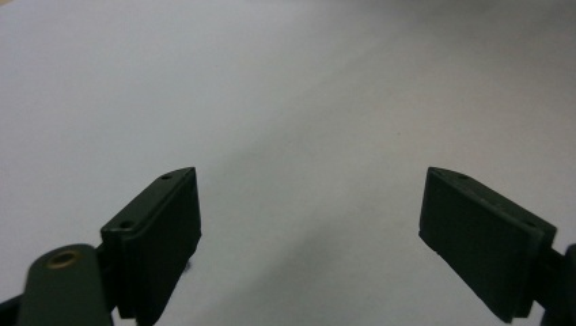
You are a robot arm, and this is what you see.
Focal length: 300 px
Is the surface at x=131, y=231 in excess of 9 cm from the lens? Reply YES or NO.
NO.

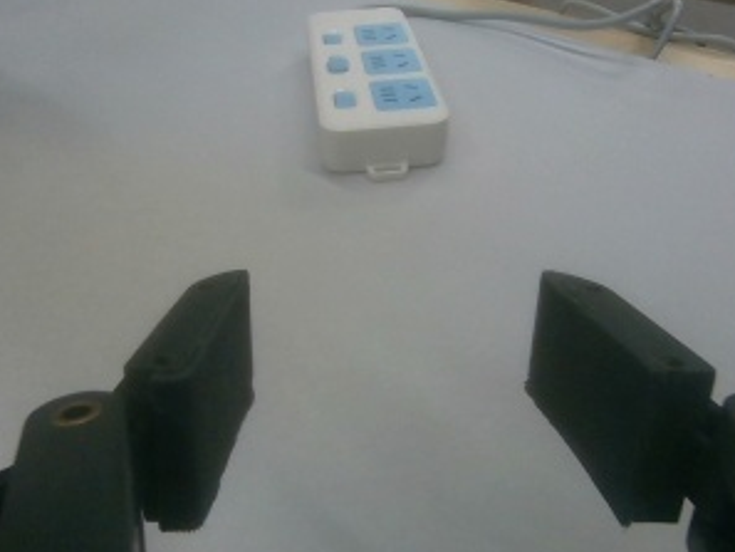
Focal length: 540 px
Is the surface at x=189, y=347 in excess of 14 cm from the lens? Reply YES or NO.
NO.

